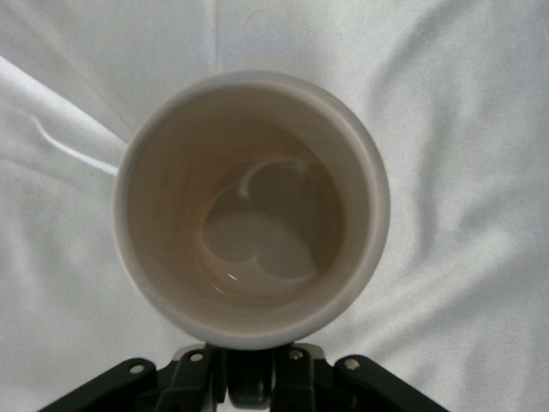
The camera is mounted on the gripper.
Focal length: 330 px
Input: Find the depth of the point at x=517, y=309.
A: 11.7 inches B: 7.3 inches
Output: B: 7.3 inches
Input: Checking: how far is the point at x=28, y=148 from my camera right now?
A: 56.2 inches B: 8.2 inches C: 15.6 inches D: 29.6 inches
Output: B: 8.2 inches
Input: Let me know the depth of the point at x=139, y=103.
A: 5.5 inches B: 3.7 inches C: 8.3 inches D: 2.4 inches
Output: C: 8.3 inches
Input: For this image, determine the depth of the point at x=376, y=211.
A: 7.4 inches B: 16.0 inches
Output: A: 7.4 inches
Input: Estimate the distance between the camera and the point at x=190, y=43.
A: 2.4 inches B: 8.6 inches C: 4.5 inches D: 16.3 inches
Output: B: 8.6 inches
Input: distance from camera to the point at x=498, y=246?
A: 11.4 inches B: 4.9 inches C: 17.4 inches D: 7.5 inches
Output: D: 7.5 inches
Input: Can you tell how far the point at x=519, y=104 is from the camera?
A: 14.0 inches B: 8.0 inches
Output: B: 8.0 inches
